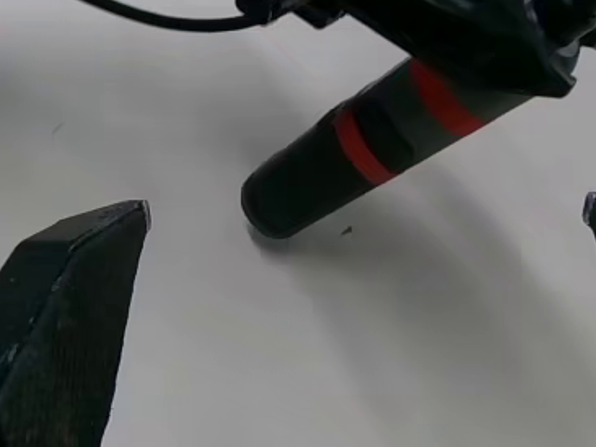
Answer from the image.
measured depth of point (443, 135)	19.3 centimeters
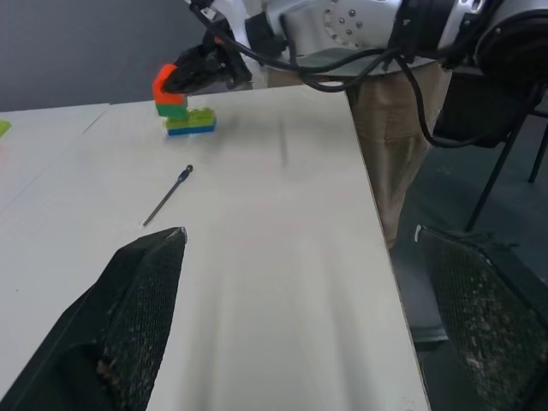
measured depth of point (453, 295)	8.4 centimeters
